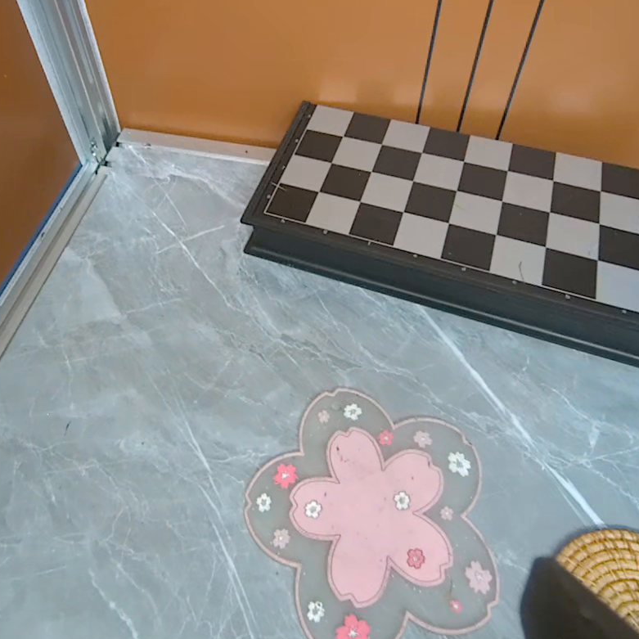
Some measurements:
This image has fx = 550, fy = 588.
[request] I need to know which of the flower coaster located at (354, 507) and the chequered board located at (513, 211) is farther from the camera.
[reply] Looks like the chequered board.
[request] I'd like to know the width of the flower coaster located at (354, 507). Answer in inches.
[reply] I'd put it at 5.5 inches.
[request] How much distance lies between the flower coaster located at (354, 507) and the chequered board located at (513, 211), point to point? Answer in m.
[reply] Straight line: 0.249 meters.
